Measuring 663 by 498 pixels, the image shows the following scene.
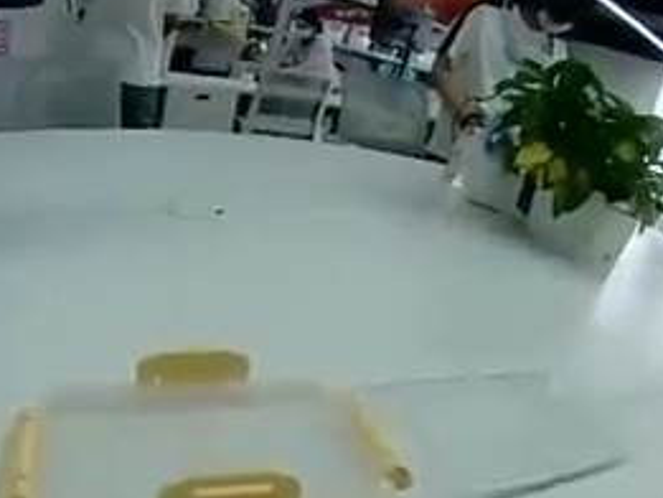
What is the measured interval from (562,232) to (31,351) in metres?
0.800

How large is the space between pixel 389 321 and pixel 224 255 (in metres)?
0.171

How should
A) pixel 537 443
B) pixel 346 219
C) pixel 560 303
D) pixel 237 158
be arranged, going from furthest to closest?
pixel 237 158, pixel 346 219, pixel 560 303, pixel 537 443

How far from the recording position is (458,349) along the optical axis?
1.365ft

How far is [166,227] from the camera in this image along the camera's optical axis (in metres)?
0.547

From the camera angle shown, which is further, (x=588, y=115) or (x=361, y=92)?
(x=361, y=92)

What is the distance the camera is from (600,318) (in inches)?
22.90

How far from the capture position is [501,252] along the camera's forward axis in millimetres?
727

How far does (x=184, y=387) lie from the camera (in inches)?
11.09

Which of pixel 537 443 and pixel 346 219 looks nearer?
pixel 537 443

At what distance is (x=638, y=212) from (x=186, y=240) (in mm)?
675

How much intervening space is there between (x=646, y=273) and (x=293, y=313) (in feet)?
2.618

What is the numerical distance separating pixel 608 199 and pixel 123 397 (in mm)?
767

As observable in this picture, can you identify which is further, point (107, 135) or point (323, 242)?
point (107, 135)

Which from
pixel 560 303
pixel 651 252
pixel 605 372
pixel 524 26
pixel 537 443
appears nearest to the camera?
pixel 537 443

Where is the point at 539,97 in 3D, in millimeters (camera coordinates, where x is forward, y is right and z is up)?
(838, 333, 271)

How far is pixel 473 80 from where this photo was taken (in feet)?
5.148

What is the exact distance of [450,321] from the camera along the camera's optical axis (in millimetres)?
467

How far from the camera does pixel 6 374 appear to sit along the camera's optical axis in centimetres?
27.8

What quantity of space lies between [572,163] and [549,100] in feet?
0.396

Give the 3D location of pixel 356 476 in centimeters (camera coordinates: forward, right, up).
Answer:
(25.6, 1.2, -11.5)

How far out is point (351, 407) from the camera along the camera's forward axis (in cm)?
31.3

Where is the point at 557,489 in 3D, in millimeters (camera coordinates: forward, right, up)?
(275, 134, -137)
